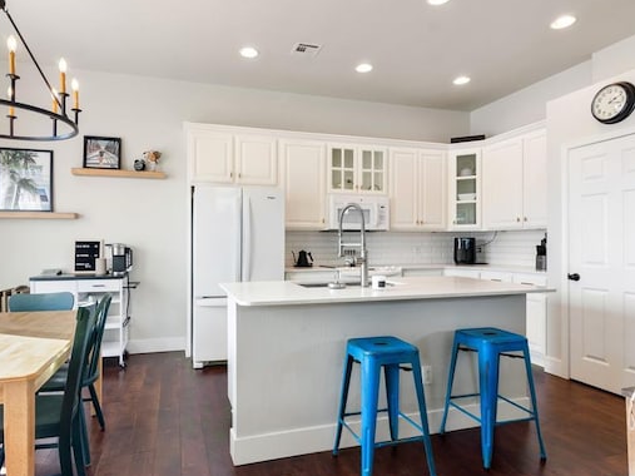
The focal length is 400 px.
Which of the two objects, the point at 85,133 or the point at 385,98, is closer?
the point at 85,133

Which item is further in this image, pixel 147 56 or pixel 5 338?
pixel 147 56

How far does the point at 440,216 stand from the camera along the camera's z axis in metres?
5.15

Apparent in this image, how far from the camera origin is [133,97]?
4.19 metres

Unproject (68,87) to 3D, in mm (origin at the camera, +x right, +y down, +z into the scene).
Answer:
(-2578, -1559, 3968)

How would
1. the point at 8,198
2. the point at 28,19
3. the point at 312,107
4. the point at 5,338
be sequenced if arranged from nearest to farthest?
the point at 5,338, the point at 28,19, the point at 8,198, the point at 312,107

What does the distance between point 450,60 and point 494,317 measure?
261cm

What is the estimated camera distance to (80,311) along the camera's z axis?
1.65 m

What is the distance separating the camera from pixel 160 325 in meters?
4.28

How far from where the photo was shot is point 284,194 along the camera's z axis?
14.1 ft

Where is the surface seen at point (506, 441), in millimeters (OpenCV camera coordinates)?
(1133, 1228, 2488)

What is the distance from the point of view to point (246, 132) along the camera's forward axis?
4.24 m

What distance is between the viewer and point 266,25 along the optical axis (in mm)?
3266

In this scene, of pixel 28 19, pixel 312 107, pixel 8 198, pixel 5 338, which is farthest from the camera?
pixel 312 107

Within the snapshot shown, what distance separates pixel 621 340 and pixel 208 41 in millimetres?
4200

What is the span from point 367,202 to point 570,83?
7.77 ft

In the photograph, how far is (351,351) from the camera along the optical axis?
2.22 meters

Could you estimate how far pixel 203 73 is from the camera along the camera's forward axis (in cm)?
418

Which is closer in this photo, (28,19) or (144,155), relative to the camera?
(28,19)

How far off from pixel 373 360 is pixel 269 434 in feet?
2.49

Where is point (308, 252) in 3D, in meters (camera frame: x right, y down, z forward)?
(-0.12, 0.18, 4.87)

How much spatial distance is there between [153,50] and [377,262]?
344 centimetres

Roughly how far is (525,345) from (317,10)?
2728 mm
